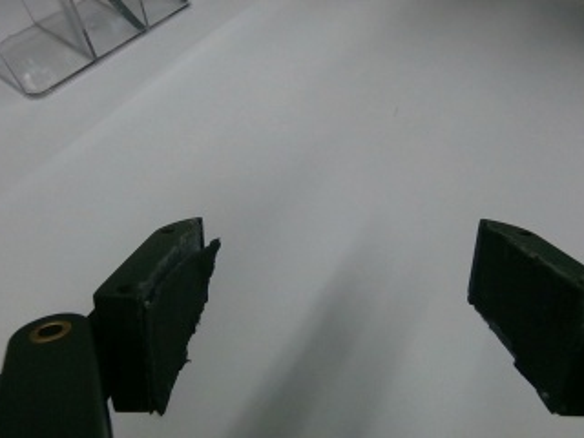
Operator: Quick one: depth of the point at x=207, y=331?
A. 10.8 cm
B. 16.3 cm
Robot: B
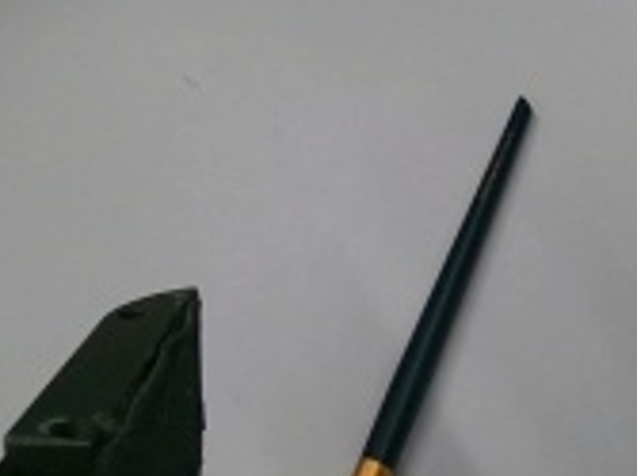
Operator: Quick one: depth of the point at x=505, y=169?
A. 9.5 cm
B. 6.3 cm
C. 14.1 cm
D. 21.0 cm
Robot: D
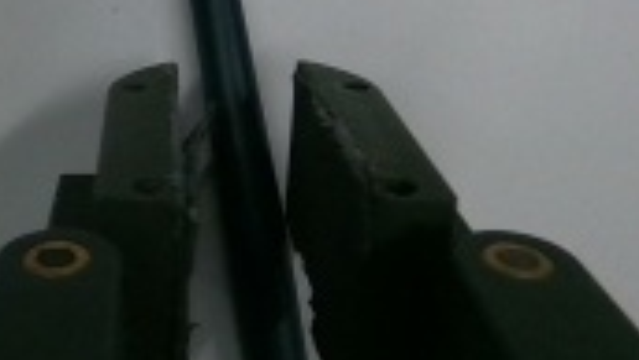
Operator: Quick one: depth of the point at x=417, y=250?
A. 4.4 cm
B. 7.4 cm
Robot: B
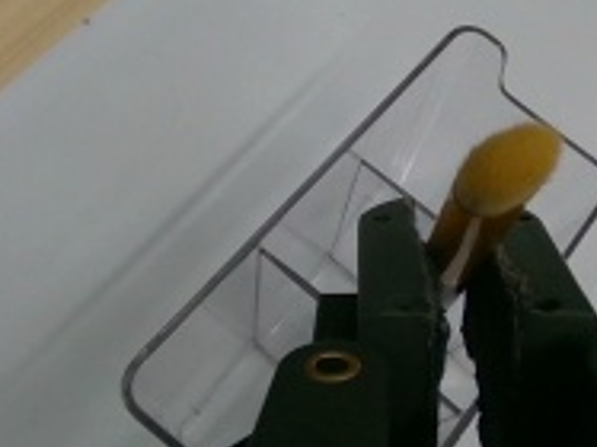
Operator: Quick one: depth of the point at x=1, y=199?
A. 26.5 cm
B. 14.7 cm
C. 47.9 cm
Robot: A
